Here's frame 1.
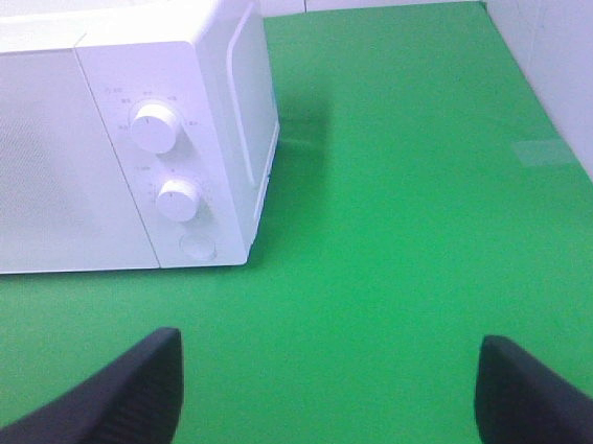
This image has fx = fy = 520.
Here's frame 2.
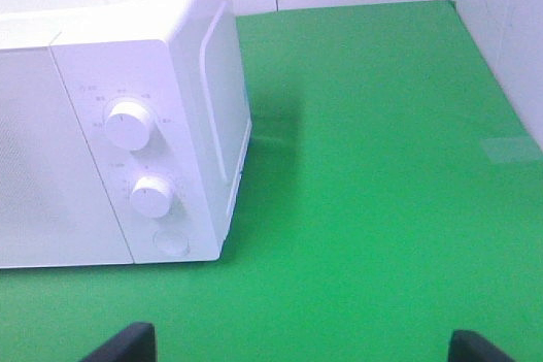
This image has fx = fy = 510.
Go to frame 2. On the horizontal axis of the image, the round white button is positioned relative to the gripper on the left.
